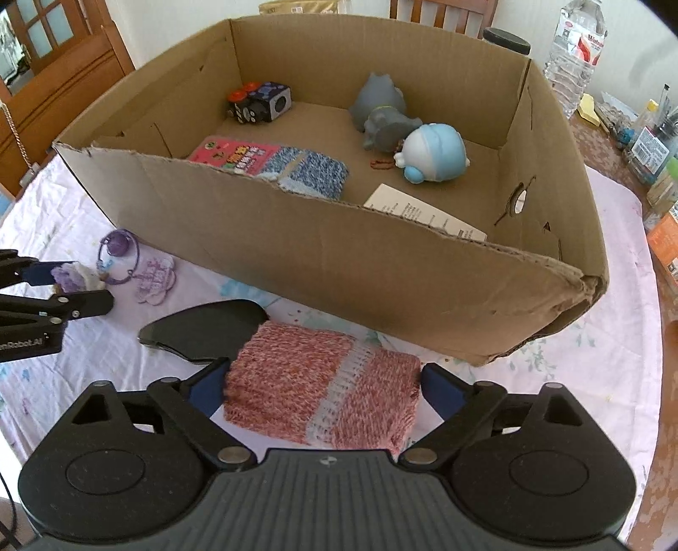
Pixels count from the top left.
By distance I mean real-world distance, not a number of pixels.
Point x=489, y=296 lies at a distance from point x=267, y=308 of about 127 mm.
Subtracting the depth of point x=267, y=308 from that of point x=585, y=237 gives -100 mm.
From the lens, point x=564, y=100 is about 270 mm away.
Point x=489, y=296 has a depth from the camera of 97 mm.
